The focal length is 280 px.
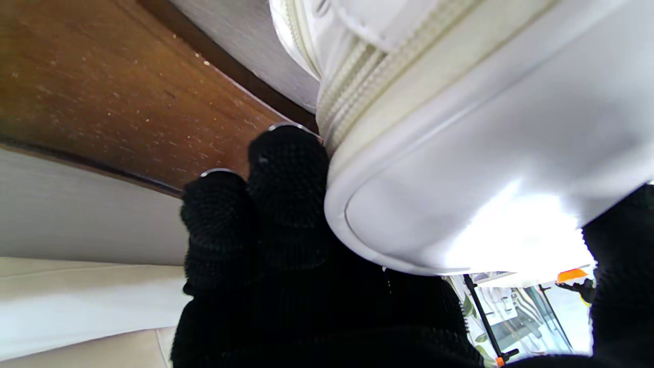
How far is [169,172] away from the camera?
0.601 feet

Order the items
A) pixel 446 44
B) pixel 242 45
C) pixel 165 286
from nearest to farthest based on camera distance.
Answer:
1. pixel 446 44
2. pixel 242 45
3. pixel 165 286

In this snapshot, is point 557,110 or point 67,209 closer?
point 557,110

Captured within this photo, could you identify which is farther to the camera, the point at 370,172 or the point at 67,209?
the point at 67,209

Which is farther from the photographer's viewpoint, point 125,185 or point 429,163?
point 125,185

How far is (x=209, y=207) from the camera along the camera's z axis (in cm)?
7.9

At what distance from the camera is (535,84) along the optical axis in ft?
0.17

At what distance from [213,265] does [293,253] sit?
2.6cm

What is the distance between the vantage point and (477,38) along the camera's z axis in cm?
5.1

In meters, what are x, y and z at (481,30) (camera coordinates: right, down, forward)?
(0.027, -0.027, 0.050)

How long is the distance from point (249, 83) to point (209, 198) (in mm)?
83

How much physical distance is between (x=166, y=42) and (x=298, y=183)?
8.9cm

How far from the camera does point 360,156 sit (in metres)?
0.07

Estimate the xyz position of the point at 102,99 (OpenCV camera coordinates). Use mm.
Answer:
(-108, -38, 129)

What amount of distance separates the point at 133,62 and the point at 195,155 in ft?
0.22

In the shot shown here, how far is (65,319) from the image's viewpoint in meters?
0.26

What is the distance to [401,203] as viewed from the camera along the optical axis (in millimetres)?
73

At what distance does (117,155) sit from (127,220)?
0.341ft

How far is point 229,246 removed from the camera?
81 mm

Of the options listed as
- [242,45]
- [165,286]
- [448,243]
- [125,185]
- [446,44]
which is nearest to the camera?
[446,44]

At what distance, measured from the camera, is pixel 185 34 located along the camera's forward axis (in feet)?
0.37

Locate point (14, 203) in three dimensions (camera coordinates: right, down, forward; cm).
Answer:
(-22.1, 1.5, 18.9)

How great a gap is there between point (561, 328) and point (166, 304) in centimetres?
287.4
